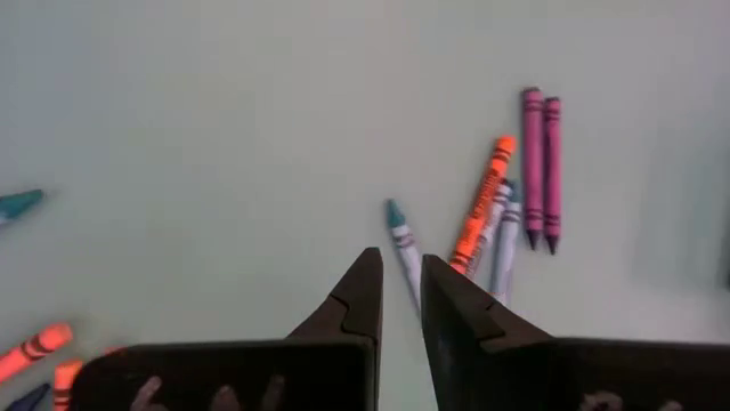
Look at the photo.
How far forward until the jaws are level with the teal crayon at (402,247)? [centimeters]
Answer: 5.4
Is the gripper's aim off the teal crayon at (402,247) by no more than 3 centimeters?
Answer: Yes
